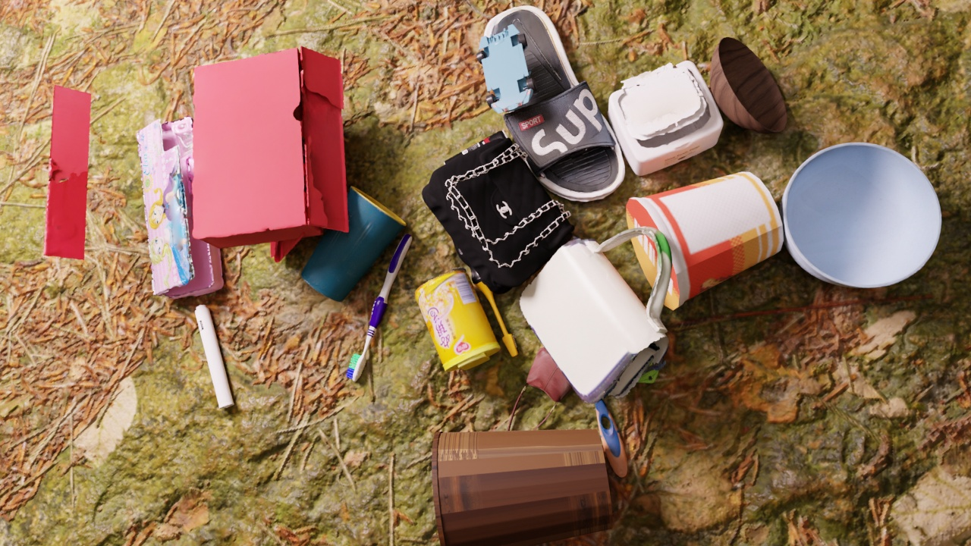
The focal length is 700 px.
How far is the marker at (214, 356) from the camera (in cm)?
85.9
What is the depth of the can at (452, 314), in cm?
78.5
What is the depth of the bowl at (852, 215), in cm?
72.0
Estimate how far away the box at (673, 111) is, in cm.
76.4
